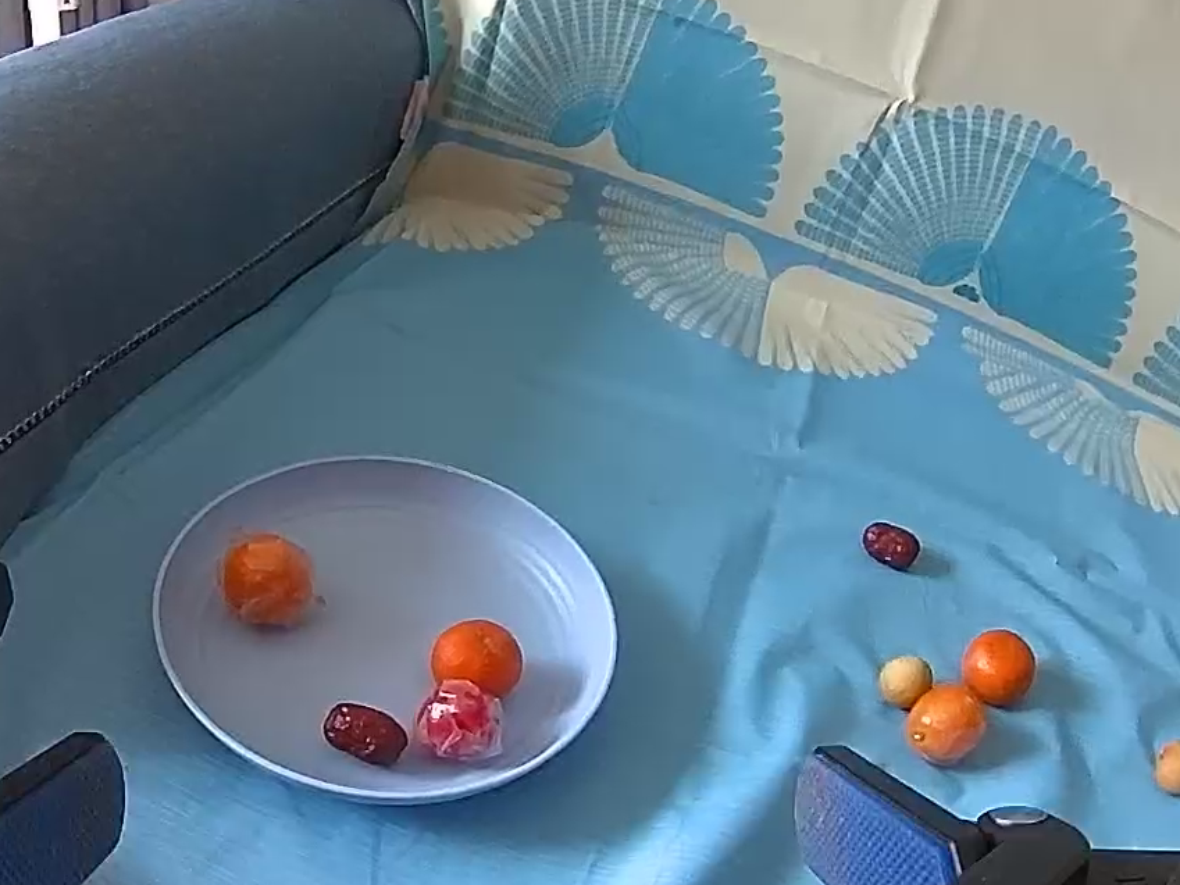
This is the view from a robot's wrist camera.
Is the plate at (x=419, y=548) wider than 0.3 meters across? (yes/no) No.
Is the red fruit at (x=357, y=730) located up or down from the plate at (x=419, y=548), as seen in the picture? Down.
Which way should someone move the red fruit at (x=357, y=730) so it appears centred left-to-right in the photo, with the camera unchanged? Right.
